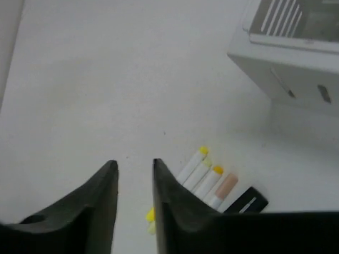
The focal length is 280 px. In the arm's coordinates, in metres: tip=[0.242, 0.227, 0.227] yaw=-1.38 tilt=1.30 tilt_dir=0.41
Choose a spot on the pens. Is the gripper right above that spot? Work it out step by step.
Pens: pixel (205, 173)
Where the gripper would land: (257, 197)
Error right in the image ≈ -0.059 m
Error up in the image ≈ 0.034 m
Image right, in the arm's axes = (cos(yaw), sin(yaw)) = (cos(-1.38), sin(-1.38)) = (0.190, -0.982)
Image up, in the arm's axes = (-sin(yaw), cos(yaw)) = (0.982, 0.190)
Move = error right · image right + error up · image up = -0.059 · (0.190, -0.982) + 0.034 · (0.982, 0.190) = (0.022, 0.064) m
Goal = tip + move = (0.242, 0.227) + (0.022, 0.064) = (0.264, 0.291) m
Distance to move = √(0.022² + 0.064²) = 0.068 m
Lined up (within 0.02 m)? 0.068 ≥ 0.02, so no
